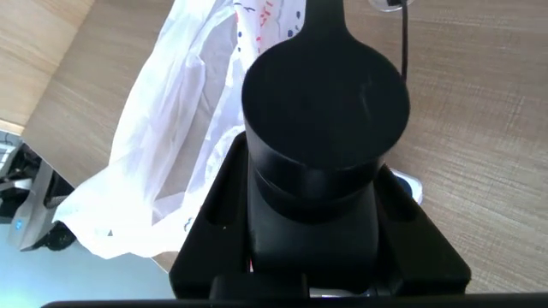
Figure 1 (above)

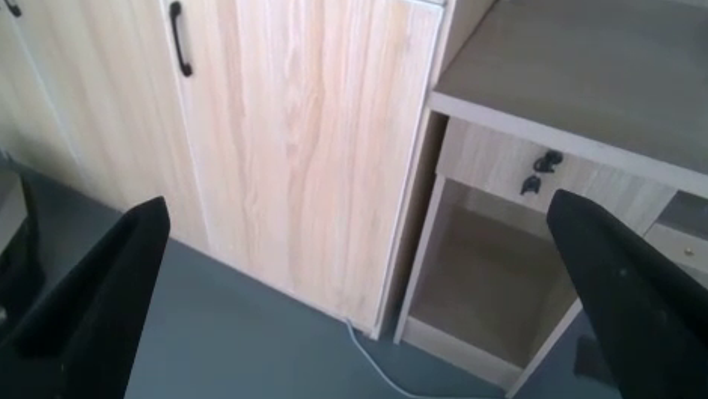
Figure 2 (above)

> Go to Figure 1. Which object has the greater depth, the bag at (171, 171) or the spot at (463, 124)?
bag at (171, 171)
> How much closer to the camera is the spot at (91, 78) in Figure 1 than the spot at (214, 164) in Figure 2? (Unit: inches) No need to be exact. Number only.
17
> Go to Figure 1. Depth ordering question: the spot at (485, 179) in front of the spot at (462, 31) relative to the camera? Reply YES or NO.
YES
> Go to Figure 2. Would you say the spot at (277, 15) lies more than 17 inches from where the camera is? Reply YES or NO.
YES
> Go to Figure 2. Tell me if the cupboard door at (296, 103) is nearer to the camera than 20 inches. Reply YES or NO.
NO
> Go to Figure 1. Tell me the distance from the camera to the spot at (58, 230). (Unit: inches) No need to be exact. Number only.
56
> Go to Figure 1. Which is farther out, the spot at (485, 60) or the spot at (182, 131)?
spot at (182, 131)
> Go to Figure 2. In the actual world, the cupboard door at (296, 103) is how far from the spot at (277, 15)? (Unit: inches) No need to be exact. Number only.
5
